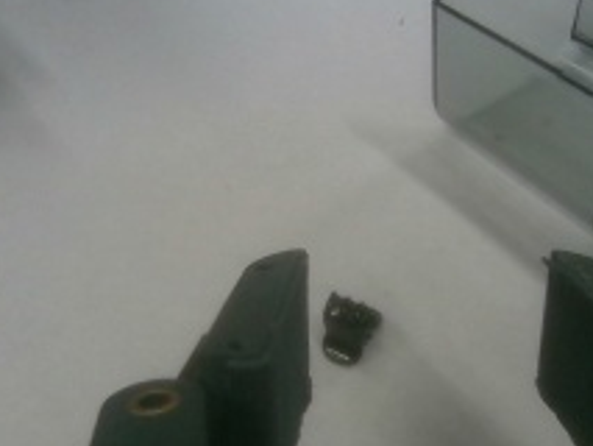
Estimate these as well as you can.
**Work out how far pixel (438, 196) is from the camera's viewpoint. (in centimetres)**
17.1

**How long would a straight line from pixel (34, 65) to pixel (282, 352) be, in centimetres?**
20.9

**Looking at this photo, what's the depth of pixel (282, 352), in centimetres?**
7.4

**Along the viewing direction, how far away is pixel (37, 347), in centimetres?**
15.8

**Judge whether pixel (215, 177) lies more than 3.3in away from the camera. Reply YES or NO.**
YES.

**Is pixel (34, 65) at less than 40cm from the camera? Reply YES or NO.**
YES.

